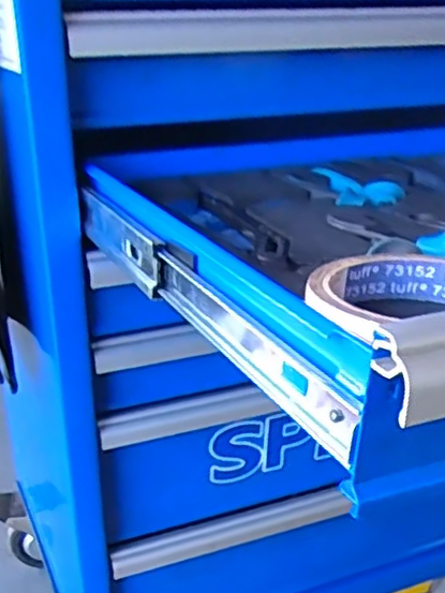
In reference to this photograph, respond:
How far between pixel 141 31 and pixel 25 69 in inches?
4.41

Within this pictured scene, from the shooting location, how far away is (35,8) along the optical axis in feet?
1.536

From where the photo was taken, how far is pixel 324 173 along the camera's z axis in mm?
584

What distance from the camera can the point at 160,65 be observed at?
582mm

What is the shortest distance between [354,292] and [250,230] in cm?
14.4

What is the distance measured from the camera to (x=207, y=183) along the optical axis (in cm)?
55.4

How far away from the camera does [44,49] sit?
1.567 ft

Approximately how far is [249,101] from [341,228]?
0.269 meters

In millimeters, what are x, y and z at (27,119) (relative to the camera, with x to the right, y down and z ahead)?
(-136, -118, 496)

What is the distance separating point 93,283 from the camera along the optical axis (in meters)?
0.538

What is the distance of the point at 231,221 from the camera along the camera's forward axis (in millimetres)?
490

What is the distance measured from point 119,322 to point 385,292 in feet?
0.978

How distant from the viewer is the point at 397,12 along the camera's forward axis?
0.693 meters

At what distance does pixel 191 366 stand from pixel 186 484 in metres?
0.133

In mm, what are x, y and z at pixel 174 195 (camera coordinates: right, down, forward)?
(-38, -72, 537)

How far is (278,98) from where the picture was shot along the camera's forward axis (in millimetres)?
678

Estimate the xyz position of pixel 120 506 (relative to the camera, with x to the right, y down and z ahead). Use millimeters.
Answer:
(-100, 207, 636)
